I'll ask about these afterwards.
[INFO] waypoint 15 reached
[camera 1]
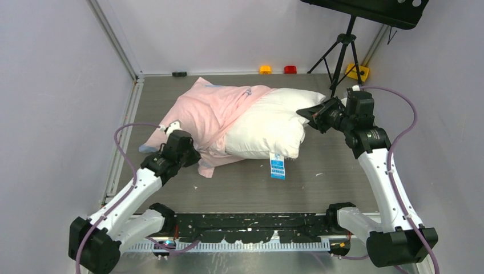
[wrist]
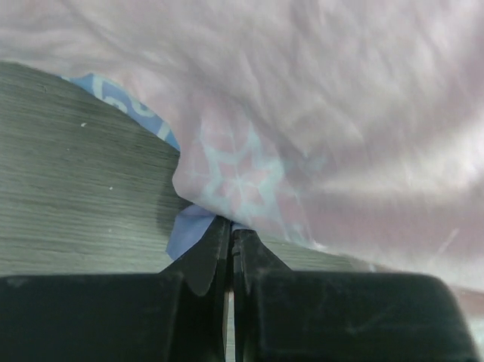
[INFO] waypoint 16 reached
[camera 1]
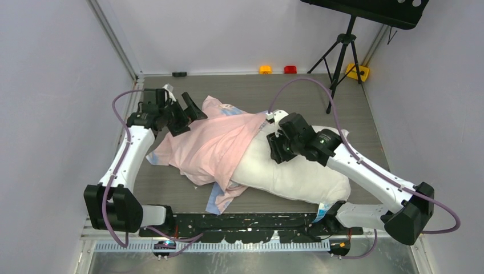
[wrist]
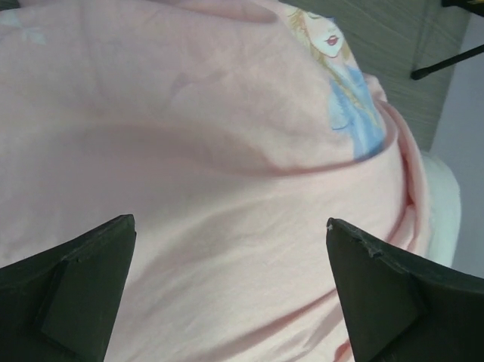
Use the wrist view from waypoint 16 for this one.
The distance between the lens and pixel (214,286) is 7.1 in.
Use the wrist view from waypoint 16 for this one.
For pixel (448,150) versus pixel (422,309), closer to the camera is pixel (422,309).
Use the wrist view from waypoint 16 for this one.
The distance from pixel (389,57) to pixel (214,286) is 20.3 in.
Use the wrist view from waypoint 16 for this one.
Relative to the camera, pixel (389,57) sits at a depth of 21.3 in.
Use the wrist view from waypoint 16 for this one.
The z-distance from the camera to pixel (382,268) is 3.6 in.
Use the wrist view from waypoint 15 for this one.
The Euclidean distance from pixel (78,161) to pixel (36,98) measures 1.7 in.
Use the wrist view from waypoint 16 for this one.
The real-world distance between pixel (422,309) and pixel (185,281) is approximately 5.1 in.
